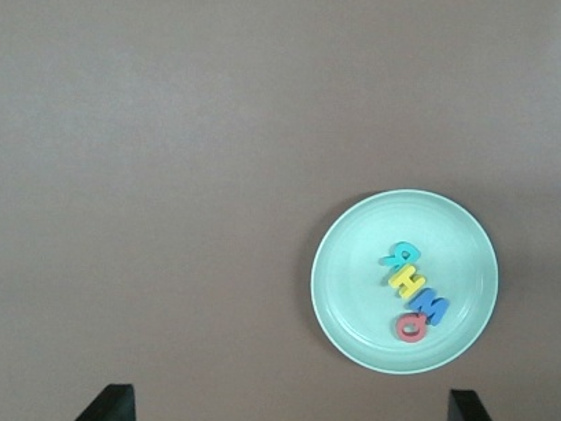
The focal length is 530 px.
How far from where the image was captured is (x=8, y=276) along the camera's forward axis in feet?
1.958

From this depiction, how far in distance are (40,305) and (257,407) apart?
26.3 cm

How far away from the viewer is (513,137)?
0.554m

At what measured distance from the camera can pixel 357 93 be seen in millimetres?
557

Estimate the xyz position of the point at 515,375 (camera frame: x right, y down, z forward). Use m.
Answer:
(0.268, 0.188, 0.583)

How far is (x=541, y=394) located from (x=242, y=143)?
1.450 feet

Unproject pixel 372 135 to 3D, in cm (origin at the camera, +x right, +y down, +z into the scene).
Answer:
(9.9, -8.0, 56.1)

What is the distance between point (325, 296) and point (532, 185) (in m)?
0.257

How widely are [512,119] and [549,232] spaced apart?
132mm

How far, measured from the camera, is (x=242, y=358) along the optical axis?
1.954ft

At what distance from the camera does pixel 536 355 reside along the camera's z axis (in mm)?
579

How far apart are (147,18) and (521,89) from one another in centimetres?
40.0

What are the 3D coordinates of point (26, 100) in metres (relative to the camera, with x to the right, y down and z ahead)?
(-0.262, -0.114, 0.574)

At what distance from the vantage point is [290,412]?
600mm

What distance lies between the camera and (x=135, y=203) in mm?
581

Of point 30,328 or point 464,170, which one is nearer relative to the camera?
point 464,170

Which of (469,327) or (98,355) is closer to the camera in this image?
(469,327)

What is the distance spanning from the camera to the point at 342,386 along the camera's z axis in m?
0.594

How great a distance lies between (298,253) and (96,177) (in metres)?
0.228

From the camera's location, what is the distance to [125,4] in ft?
1.832
